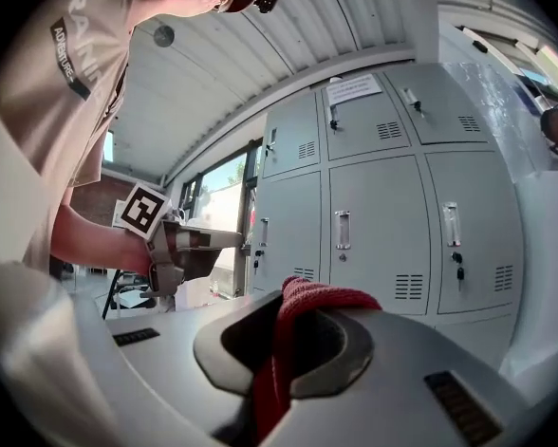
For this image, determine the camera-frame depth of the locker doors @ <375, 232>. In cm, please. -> 32.9 cm.
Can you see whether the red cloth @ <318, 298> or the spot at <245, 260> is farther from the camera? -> The spot at <245, 260>.
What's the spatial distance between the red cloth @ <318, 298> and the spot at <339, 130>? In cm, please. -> 55.0 cm.
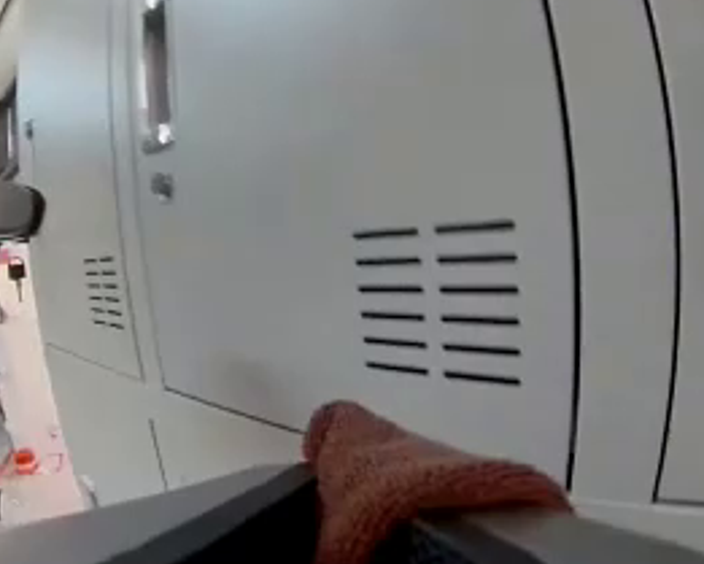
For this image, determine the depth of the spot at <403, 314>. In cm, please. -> 16.3 cm.
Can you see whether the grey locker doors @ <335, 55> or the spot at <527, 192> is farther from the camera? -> The grey locker doors @ <335, 55>.
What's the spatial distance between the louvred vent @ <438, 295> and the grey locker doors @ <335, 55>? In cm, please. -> 10.8 cm.
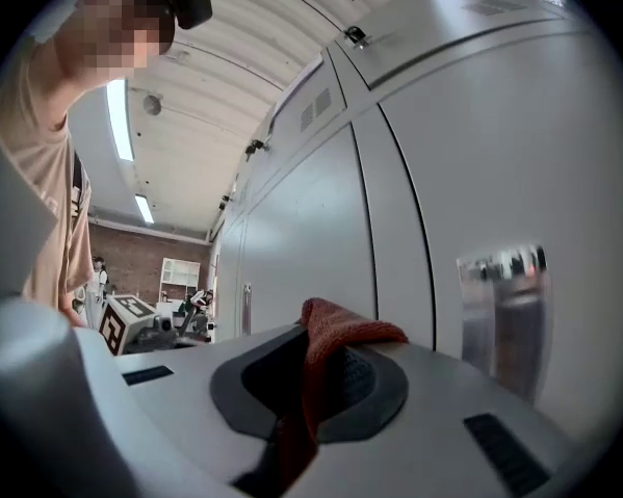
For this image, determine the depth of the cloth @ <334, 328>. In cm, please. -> 8.6 cm.
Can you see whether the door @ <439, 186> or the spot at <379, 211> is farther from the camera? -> The spot at <379, 211>.
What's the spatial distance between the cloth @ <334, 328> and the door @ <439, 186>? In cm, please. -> 9.9 cm.
